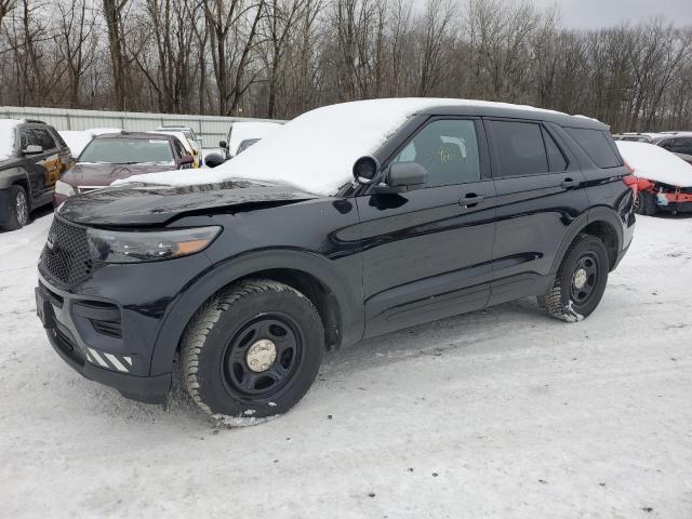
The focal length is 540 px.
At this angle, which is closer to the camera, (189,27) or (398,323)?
(398,323)

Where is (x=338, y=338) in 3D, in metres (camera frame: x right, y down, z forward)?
(-0.04, 0.46, 3.11)

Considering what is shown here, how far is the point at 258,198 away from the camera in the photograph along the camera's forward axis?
2.80m

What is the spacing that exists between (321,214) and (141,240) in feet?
3.06

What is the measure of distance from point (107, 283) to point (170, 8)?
3545cm

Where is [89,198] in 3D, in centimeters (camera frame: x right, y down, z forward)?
(-144, -34, 301)

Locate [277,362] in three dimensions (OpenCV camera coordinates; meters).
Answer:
(-0.36, 0.55, 2.86)

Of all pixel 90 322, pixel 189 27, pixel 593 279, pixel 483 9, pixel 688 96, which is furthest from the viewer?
pixel 688 96

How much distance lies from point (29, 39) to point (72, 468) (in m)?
37.4

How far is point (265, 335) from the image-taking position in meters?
2.79

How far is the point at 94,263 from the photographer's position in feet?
8.20

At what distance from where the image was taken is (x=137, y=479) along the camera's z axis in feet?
7.90

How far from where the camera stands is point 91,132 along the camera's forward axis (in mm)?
19891

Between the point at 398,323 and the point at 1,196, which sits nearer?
the point at 398,323

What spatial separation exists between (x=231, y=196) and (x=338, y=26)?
39.3 metres

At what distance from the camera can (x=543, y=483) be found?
7.84 feet

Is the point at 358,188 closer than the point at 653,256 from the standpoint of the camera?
Yes

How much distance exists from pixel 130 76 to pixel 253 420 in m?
35.0

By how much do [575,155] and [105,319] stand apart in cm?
369

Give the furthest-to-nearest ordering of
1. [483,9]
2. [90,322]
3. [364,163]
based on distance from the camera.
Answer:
[483,9] → [364,163] → [90,322]

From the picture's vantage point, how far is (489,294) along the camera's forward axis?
3748mm

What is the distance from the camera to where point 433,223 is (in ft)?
10.8

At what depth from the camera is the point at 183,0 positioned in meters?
33.0
